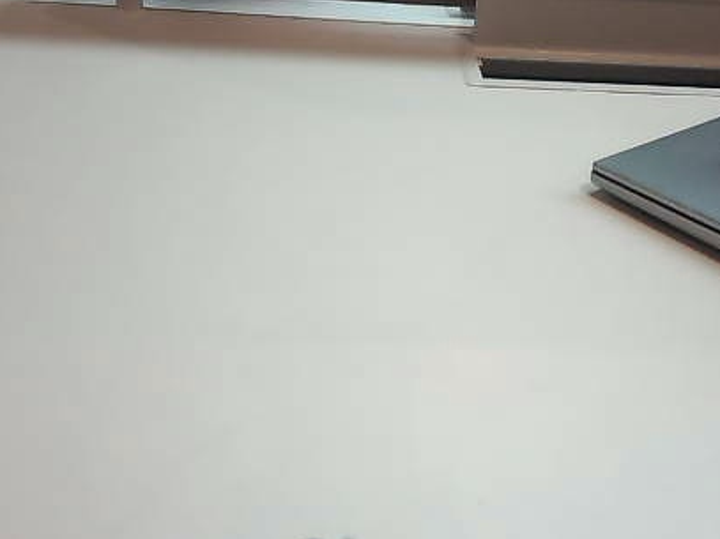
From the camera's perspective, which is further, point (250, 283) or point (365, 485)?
point (250, 283)

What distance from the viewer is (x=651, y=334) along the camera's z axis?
36.6 cm

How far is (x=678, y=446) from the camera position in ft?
1.01

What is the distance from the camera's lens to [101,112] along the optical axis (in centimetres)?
56.5

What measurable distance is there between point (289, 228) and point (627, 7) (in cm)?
43.3

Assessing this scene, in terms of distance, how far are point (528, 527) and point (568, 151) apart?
32.0 centimetres

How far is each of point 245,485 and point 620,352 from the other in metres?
0.17

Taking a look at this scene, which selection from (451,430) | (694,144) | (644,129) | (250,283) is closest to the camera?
(451,430)

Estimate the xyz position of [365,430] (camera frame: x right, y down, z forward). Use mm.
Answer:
(2, 62, 312)

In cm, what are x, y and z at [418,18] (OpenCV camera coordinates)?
(5.7, -24.6, 78.0)

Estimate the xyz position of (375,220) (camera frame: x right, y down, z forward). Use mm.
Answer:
(9, -28, 449)

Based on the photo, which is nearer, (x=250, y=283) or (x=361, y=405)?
(x=361, y=405)

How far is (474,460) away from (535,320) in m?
0.10

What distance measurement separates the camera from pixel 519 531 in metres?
0.27

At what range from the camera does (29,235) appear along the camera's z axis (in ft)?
1.40

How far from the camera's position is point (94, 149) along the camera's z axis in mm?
515

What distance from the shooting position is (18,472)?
11.57 inches

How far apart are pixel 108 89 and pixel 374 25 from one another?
0.27 m

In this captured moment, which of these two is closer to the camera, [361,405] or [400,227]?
[361,405]

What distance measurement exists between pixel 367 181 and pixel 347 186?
0.01 m

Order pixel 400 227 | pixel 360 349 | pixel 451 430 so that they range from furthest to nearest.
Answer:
pixel 400 227 > pixel 360 349 > pixel 451 430

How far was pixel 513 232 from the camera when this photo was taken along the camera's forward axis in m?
0.44

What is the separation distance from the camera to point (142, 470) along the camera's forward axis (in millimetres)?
294
